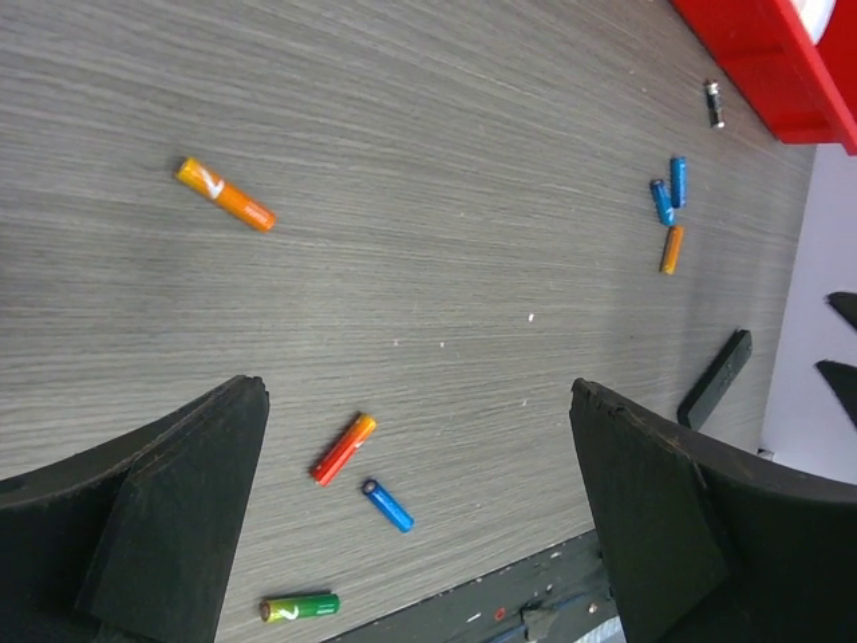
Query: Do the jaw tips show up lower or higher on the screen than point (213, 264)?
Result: Lower.
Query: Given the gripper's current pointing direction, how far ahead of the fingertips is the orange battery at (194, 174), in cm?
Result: 9.8 centimeters.
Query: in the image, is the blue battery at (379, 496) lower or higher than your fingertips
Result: Lower.
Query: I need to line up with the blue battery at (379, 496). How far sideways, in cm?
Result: 2.5 centimeters to the left.
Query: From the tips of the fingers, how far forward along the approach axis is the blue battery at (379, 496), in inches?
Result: 1.3 inches.
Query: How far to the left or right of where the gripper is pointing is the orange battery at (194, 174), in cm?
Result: 8.9 centimeters to the left.
